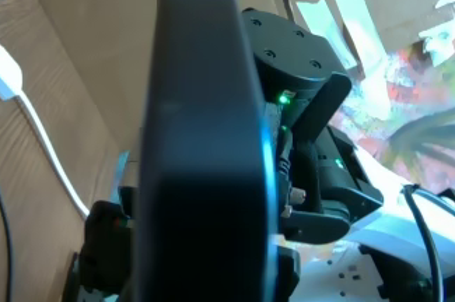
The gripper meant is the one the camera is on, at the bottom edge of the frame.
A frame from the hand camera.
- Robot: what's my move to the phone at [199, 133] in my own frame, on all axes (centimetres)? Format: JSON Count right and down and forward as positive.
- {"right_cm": 0.5, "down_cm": -4.9, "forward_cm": -2.4}
